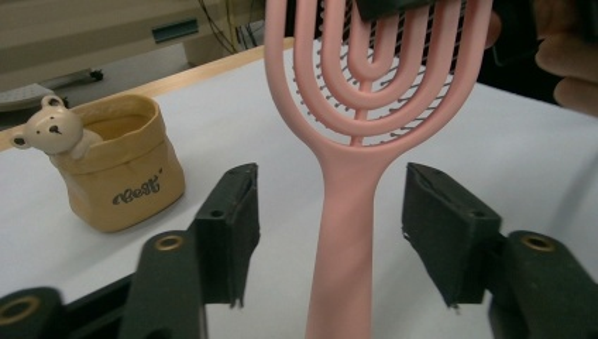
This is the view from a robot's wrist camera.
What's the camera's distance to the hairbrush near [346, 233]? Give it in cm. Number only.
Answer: 11.8
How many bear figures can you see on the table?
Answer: There is one bear figure.
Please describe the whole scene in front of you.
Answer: A pink hairbrush is held upright between your two dark gripper fingers, over a white tabletop. To the left is a tan pot with a small bear on its rim, and part of a person's hand shows at the upper right.
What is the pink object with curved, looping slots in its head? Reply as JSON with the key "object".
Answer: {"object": "hairbrush"}
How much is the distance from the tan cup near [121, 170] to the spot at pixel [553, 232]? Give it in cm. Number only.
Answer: 31.5
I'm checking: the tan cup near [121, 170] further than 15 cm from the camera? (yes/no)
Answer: Yes
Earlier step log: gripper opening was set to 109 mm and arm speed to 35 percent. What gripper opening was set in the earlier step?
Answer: 109 mm
